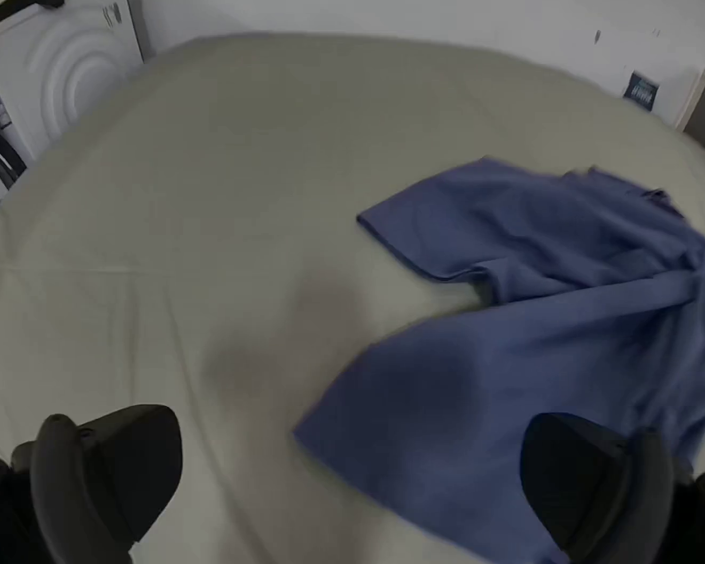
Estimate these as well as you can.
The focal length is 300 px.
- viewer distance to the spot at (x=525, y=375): 17 centimetres
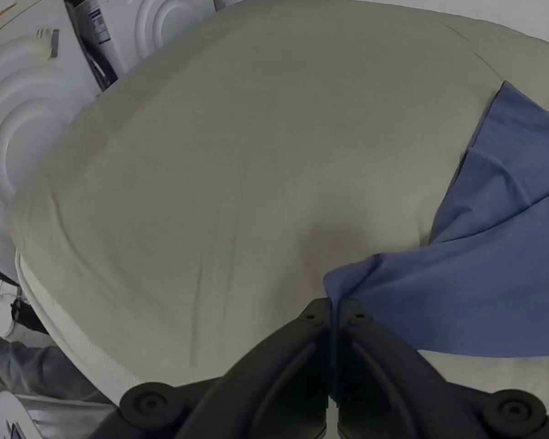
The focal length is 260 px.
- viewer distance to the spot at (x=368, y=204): 21 centimetres
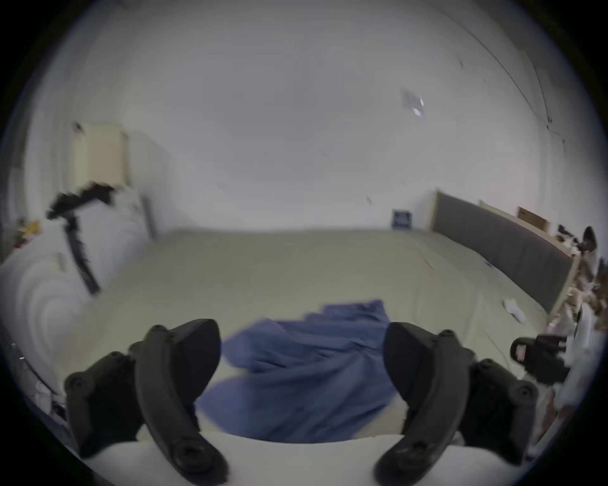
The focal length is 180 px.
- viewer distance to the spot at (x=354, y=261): 79 centimetres
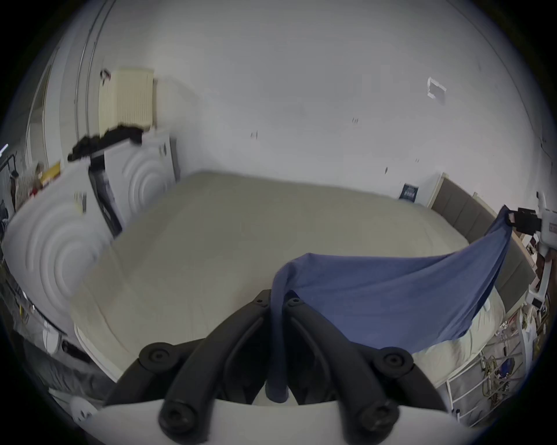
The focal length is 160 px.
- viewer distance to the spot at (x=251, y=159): 107 centimetres
